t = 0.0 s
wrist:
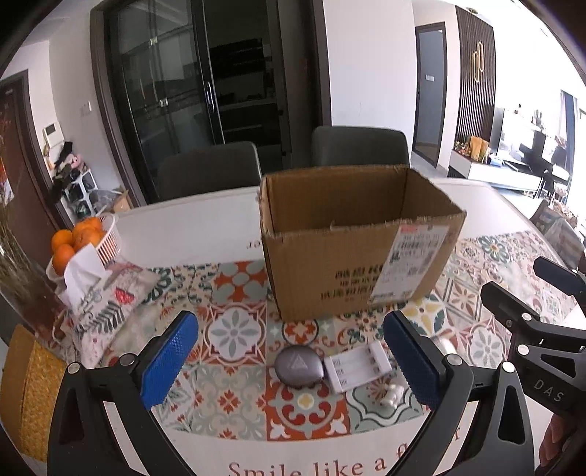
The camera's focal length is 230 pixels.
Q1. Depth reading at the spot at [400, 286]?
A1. 10.7 inches.

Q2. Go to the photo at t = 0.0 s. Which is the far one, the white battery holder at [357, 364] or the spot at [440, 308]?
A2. The spot at [440, 308].

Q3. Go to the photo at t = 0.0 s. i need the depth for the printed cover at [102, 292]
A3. 11.1 inches.

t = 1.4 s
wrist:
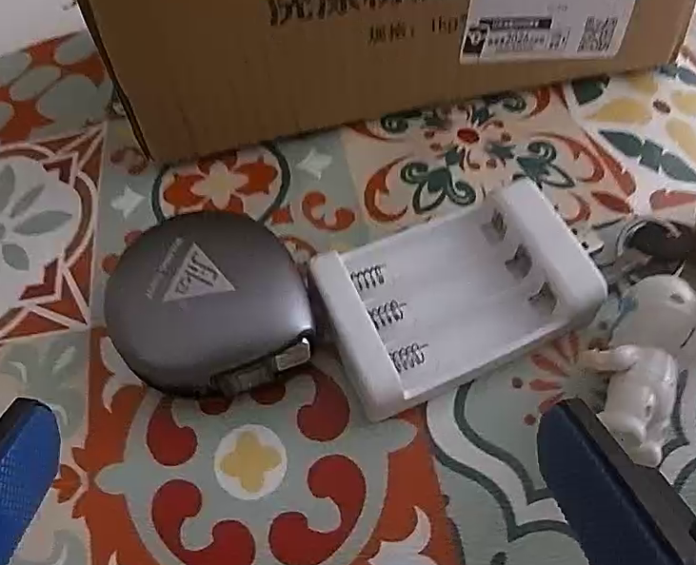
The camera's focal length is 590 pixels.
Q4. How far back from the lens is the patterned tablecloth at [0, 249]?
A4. 7.7 inches.

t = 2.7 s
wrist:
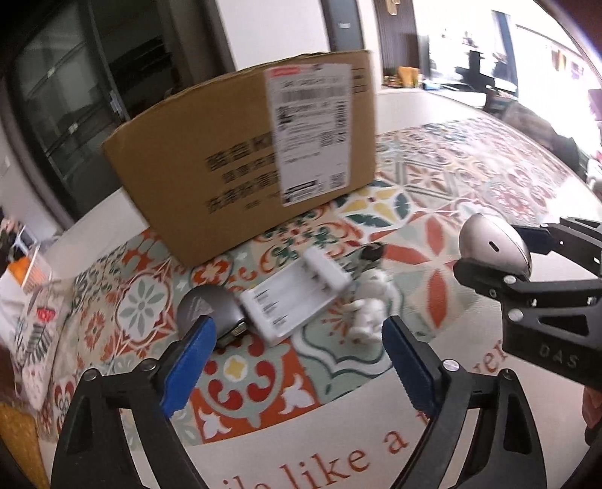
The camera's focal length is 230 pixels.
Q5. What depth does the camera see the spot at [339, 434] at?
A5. 4.5 inches.

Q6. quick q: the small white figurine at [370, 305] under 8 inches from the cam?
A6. Yes.

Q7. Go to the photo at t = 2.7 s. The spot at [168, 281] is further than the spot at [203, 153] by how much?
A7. 2.9 inches.

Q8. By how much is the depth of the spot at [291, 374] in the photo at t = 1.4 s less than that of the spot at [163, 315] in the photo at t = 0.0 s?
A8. 6.4 inches.

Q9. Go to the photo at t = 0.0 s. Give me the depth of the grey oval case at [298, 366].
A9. 9.2 inches.

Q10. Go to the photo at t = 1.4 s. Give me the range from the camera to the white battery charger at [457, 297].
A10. 6.6 inches.

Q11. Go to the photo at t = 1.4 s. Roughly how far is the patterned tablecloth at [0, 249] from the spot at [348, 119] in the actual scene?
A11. 5.6 inches.

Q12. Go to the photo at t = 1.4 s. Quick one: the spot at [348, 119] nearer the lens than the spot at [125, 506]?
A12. No.

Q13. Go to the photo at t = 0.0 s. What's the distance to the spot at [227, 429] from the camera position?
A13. 7.7 inches.

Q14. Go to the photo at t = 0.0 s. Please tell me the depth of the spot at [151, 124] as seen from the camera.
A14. 48.2 inches.

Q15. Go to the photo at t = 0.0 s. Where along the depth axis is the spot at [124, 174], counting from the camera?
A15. 52.7 inches.

